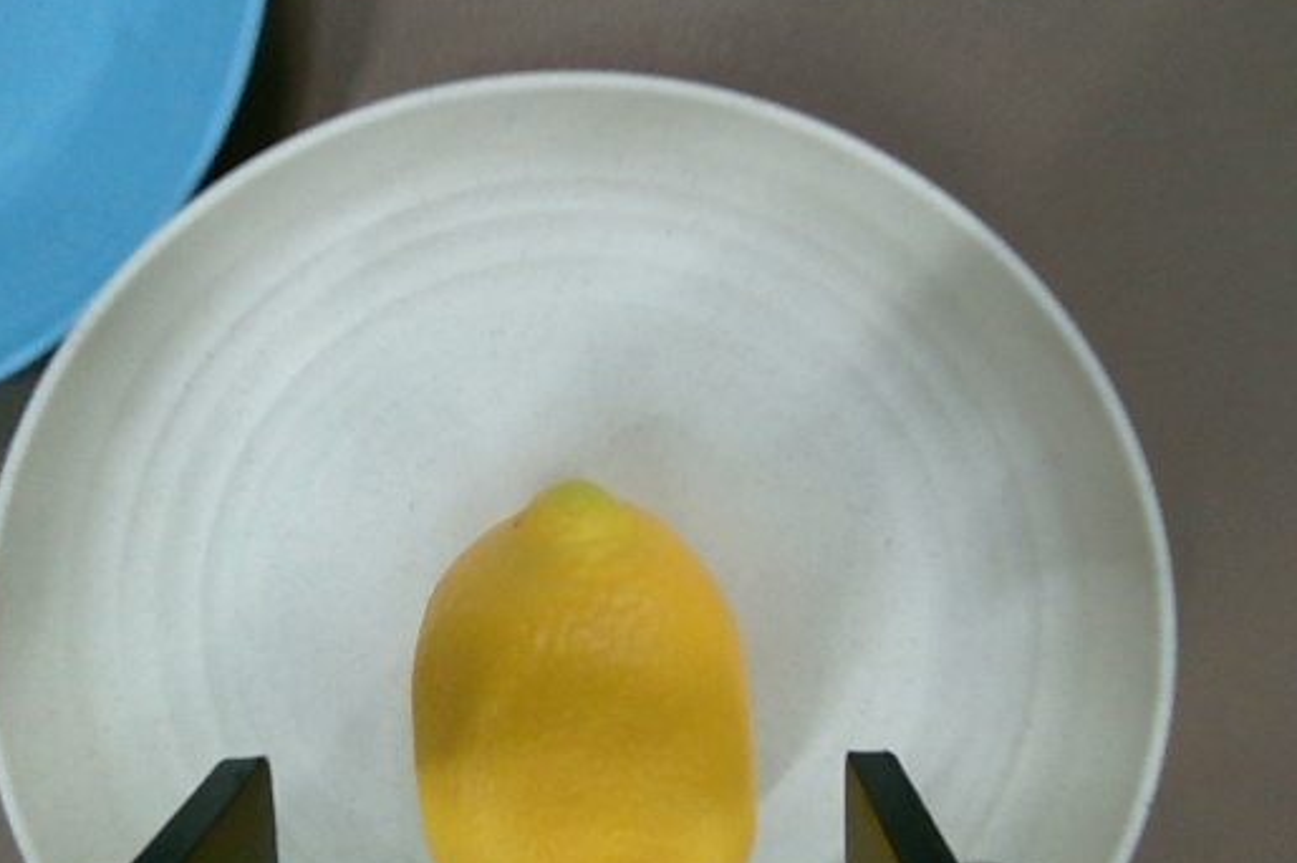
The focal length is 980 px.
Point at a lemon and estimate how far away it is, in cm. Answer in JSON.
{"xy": [586, 778], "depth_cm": 16.4}
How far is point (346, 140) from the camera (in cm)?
15.8
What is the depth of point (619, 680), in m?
0.166
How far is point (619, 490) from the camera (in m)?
0.202
